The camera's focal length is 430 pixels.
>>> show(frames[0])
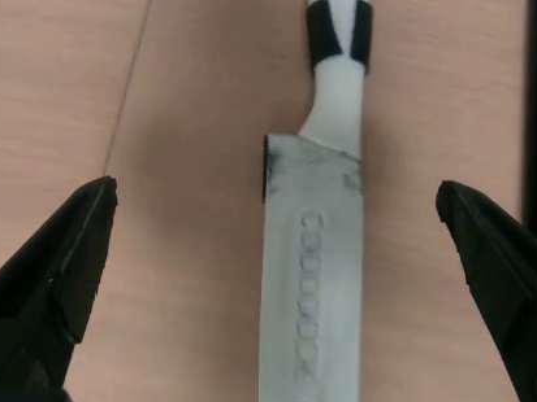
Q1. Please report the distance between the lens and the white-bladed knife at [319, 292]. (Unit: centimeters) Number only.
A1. 18.4

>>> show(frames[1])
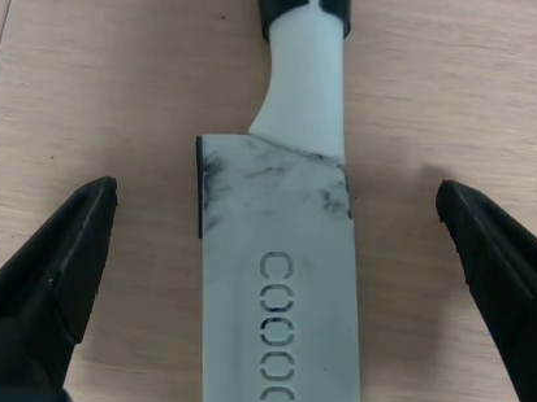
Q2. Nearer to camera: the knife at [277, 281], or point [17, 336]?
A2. point [17, 336]

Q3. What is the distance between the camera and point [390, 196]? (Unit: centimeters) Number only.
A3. 14.2

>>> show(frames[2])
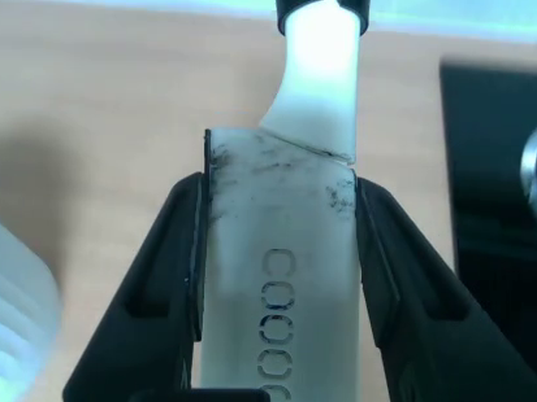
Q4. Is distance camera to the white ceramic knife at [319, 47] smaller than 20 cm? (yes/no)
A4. yes

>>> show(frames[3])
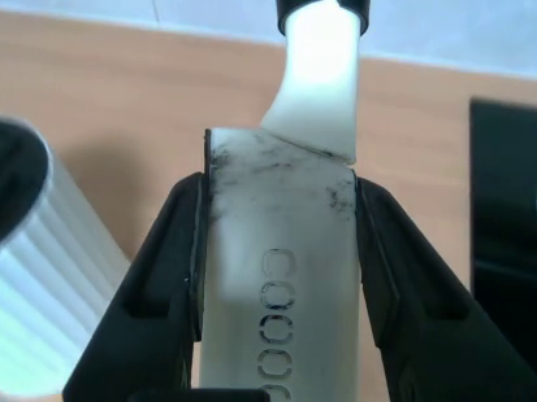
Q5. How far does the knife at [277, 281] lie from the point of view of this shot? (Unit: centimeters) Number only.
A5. 11.4

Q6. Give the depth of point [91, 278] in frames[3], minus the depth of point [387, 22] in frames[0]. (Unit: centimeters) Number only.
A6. 9.3

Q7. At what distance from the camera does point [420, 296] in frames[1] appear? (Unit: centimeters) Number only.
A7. 13.6

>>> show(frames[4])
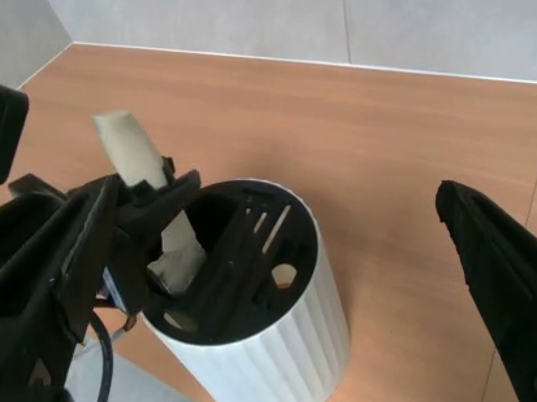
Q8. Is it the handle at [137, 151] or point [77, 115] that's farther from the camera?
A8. point [77, 115]

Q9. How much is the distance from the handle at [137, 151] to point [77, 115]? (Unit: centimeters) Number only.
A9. 72.1

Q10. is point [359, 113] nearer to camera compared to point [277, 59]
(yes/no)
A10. yes

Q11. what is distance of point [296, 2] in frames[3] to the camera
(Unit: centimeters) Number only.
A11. 13.5

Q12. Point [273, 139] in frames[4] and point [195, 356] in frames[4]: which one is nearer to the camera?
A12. point [195, 356] in frames[4]

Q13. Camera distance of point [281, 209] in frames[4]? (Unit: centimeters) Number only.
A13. 32.7

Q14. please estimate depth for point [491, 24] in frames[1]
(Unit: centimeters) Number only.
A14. 16.0

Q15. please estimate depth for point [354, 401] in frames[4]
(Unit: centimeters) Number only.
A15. 41.4

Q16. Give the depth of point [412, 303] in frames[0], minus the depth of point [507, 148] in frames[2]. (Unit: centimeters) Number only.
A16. -25.2

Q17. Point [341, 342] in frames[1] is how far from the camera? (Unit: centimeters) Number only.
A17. 11.4

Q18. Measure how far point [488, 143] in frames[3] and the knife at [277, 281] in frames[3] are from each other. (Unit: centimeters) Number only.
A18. 53.2

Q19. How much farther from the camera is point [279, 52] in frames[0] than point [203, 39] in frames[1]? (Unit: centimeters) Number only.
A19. 7.4

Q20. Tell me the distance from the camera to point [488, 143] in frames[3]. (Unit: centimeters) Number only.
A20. 55.6

